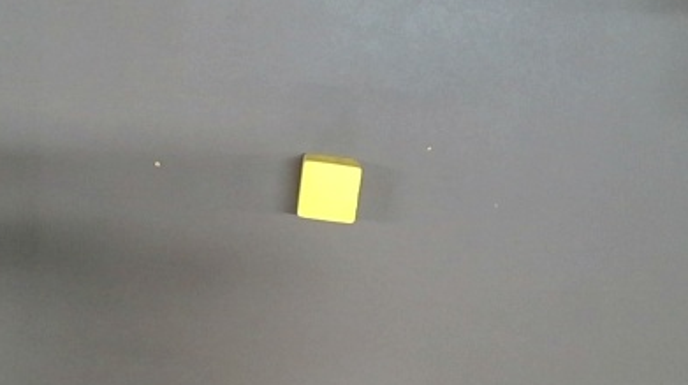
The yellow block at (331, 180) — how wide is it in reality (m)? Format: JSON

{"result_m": 0.047}

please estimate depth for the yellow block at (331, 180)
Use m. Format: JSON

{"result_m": 0.566}

